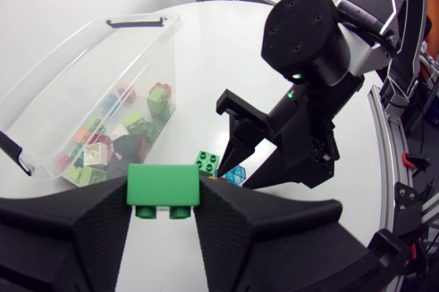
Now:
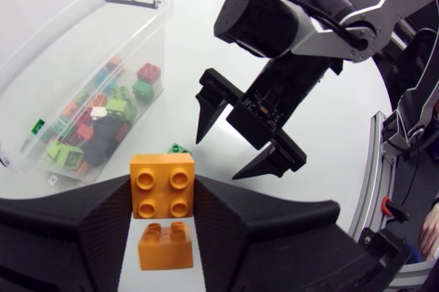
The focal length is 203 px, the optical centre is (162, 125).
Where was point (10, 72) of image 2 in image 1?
[20, 94]
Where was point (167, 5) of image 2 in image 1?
[174, 19]
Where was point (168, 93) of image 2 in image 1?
[181, 111]
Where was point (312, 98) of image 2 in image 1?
hidden
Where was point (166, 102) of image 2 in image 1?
[181, 119]
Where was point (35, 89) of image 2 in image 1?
[46, 115]
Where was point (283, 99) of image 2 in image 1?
moved
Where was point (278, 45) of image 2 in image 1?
moved
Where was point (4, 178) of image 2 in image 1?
hidden
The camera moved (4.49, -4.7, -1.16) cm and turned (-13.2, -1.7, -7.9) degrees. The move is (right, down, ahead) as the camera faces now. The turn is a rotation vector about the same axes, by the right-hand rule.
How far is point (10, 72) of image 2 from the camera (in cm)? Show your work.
In image 1: (20, 94)
Lens distortion: too large to triangulate
Depth by eye ≈ 24.1 cm
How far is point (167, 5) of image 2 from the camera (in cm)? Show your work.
In image 1: (174, 19)
Lens distortion: too large to triangulate
Depth by eye ≈ 22.7 cm
